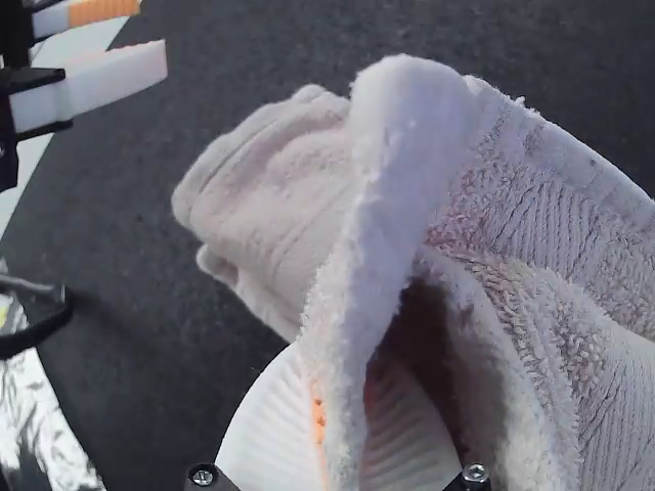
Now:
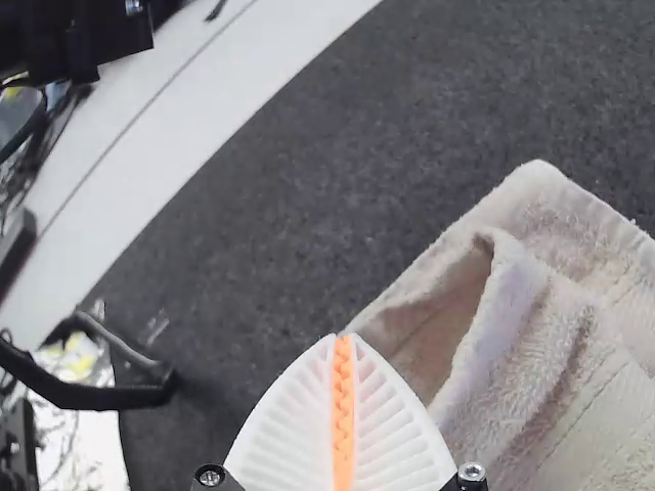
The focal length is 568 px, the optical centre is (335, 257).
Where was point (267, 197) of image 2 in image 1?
[110, 128]
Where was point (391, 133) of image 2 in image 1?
[193, 49]
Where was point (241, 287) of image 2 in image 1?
[101, 201]
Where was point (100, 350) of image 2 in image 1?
[11, 298]
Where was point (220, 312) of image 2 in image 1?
[90, 225]
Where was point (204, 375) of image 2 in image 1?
[87, 278]
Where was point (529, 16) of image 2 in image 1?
out of view
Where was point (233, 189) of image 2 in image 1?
[85, 132]
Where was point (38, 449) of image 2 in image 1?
out of view
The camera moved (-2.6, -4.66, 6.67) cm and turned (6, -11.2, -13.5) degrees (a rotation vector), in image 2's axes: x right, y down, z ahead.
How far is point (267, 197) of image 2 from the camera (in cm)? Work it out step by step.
Same point in image 1: (110, 128)
Lens distortion: too large to triangulate
Estimated depth ≈ 35.4 cm
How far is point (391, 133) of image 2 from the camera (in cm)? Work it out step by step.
Same point in image 1: (193, 49)
Lens distortion: too large to triangulate
Estimated depth ≈ 31.5 cm
